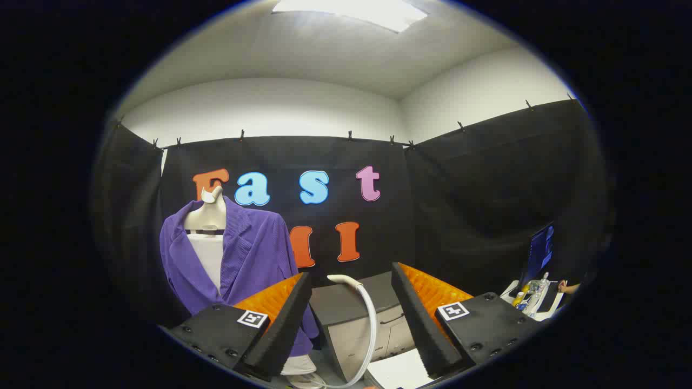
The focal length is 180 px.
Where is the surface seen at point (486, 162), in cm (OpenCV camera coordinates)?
(92.4, -30.8, 91.2)

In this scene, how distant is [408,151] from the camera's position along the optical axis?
1.563m

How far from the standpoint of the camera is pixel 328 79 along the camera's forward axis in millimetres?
2003

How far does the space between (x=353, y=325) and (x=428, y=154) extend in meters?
1.470

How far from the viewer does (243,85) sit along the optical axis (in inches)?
60.00

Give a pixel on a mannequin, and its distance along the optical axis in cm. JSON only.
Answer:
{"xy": [208, 216], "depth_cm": 38.3}

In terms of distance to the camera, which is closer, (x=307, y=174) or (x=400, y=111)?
(x=307, y=174)

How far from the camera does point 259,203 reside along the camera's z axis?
101.6 centimetres

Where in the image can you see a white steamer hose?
(373, 324)

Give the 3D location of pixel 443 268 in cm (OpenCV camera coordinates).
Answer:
(75.1, 62.1, 119.7)

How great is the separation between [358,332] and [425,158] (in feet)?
4.845

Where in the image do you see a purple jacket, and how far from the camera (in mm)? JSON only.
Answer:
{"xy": [254, 259], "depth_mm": 397}

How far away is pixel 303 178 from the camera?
3.786 ft

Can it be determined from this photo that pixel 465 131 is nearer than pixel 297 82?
Yes

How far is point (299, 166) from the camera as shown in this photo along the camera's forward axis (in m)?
1.170

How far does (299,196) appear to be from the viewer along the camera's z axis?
112.1cm

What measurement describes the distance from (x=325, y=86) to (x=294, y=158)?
5.844 feet

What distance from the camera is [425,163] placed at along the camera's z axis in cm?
140.3

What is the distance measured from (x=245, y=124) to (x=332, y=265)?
1841mm

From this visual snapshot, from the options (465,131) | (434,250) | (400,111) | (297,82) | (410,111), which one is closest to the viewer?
(465,131)
